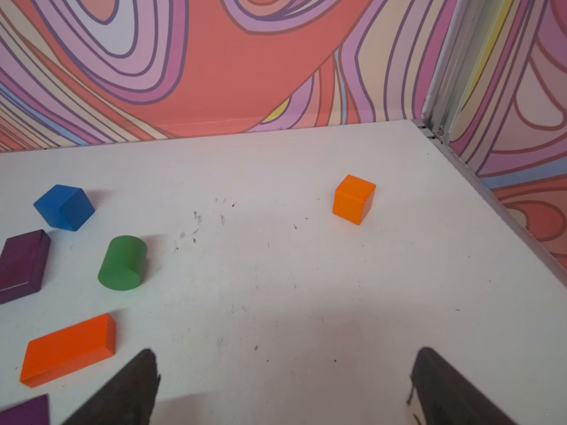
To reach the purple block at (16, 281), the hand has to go left.
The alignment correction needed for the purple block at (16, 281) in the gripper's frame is 8.5 in to the left and 2.4 in down.
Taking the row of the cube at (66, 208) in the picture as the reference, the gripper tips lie below it.
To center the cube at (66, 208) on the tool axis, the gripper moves 8.3 in to the left and 1.3 in down.
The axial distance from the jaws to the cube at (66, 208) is 6.8 in.
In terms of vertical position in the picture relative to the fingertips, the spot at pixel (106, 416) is further down.
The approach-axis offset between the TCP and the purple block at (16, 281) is 4.3 in.
